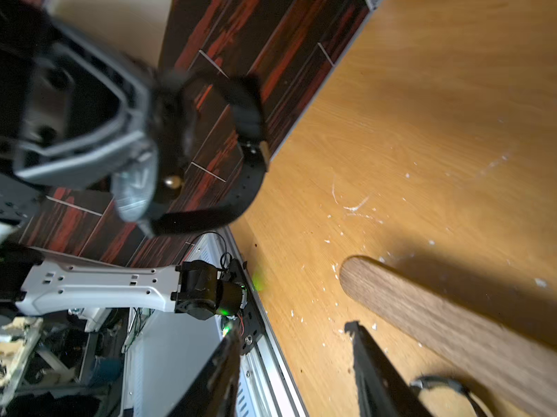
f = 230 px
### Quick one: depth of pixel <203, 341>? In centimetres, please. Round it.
56

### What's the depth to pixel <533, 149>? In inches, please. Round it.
10

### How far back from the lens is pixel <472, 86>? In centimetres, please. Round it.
34

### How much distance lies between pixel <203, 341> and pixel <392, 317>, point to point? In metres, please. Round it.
0.47

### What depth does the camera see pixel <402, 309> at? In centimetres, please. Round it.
23

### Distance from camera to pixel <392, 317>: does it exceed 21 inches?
No

